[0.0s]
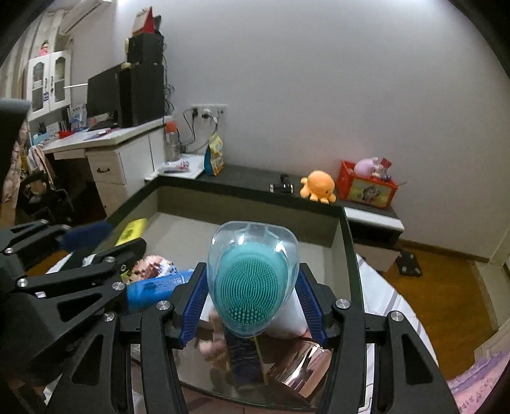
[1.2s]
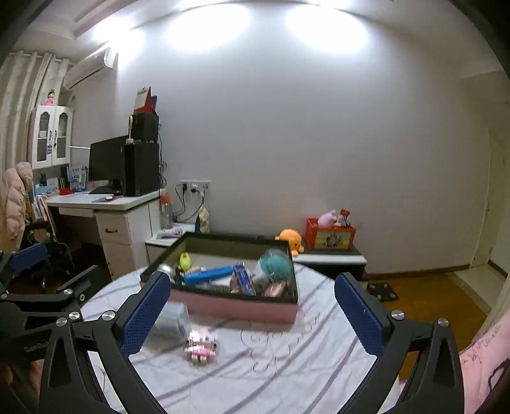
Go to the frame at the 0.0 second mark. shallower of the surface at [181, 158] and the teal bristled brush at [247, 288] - the teal bristled brush at [247, 288]
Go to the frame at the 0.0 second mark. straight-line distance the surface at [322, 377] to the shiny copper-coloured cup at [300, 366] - 1.9 centimetres
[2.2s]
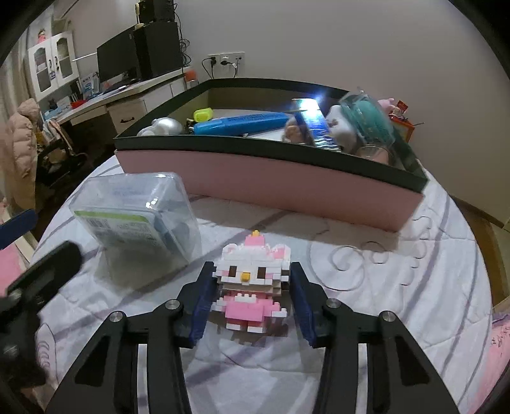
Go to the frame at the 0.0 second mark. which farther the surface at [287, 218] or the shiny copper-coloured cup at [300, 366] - the surface at [287, 218]
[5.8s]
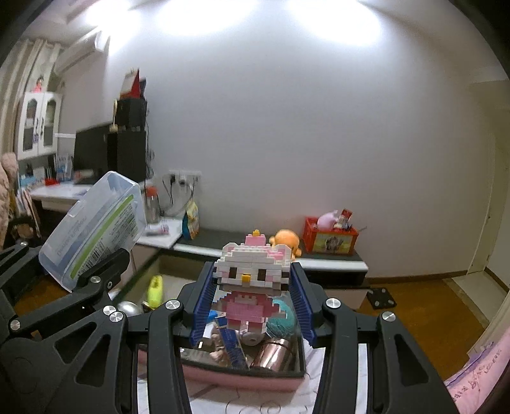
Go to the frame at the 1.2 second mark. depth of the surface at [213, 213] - 146.5 centimetres
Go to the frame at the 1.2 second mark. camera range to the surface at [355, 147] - 123.3 centimetres
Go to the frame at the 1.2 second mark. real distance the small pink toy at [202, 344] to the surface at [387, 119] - 175.4 centimetres
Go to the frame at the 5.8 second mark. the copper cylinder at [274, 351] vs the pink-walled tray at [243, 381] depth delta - 3.0 centimetres
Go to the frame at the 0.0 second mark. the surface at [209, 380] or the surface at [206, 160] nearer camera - the surface at [209, 380]
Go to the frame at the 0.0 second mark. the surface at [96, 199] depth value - 152.9 centimetres
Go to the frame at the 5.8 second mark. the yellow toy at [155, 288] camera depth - 29.0 centimetres
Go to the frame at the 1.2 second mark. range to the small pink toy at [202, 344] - 21.7 centimetres
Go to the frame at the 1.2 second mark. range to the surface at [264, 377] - 18.9 centimetres
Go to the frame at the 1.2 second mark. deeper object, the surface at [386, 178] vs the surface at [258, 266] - the surface at [386, 178]
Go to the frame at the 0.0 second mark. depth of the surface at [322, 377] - 9.4 centimetres
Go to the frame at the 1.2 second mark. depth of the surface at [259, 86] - 117.2 centimetres
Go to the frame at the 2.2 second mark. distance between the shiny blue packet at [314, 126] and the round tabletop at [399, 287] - 13.8 centimetres
